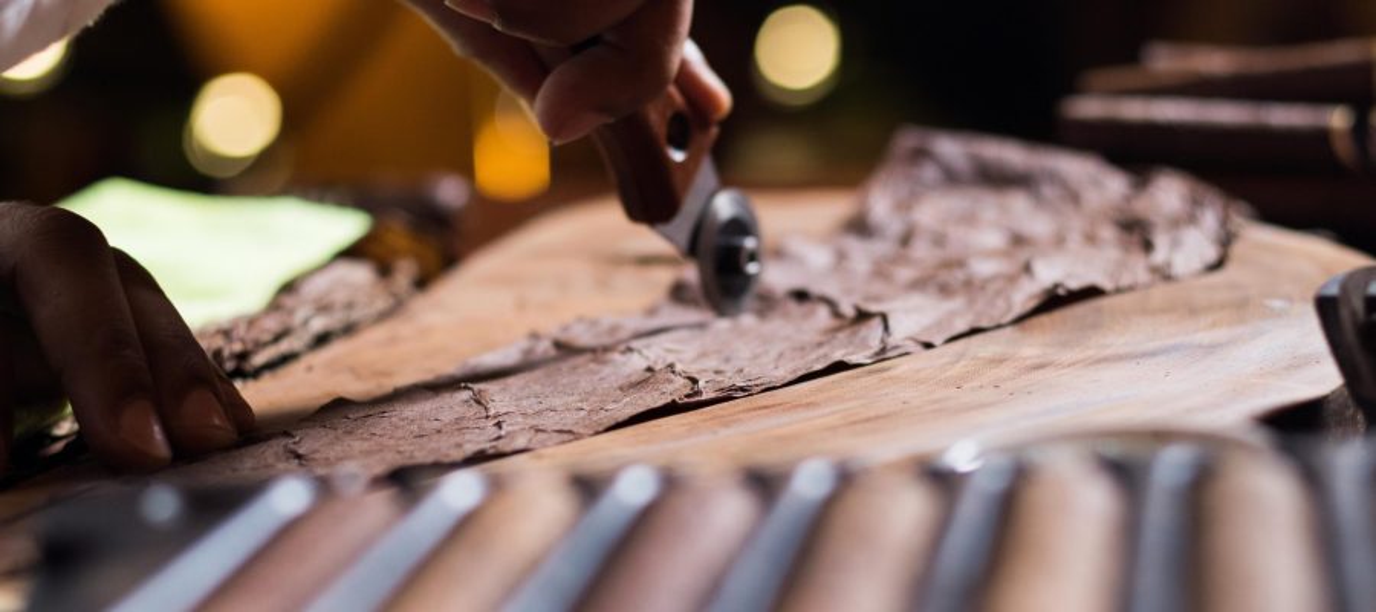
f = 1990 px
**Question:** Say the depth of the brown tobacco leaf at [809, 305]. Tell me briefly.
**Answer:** Close to 0.669 metres.

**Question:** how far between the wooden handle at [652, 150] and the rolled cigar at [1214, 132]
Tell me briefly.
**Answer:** roughly 0.481 metres

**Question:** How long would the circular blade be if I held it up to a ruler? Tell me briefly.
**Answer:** Around 0.042 metres, longest side.

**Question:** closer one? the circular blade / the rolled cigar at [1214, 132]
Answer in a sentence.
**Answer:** The circular blade is nearer the lens.

